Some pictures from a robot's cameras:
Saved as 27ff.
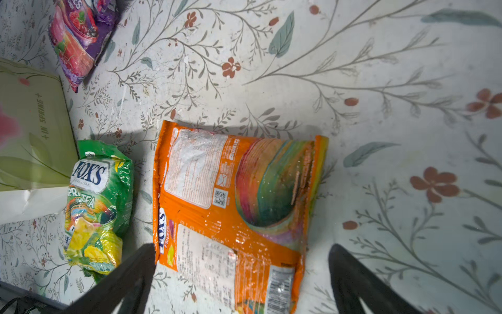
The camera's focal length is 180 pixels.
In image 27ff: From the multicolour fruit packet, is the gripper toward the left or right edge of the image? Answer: right
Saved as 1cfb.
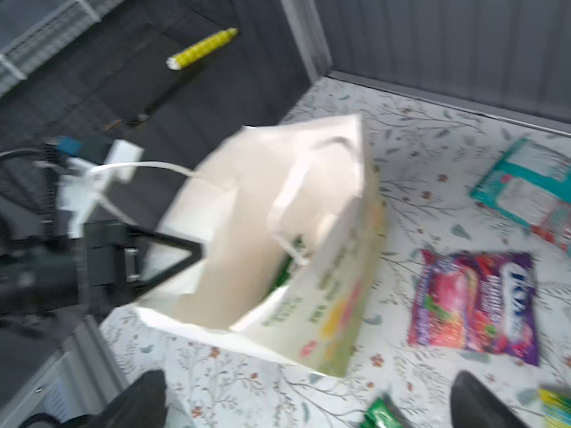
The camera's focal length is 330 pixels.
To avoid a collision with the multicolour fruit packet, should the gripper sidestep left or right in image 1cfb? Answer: left
